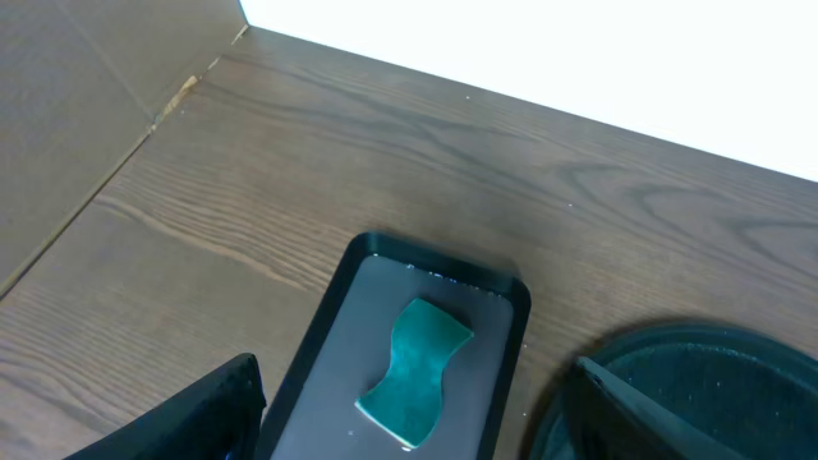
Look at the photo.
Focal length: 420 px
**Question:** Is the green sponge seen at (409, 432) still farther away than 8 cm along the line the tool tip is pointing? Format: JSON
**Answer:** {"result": true}

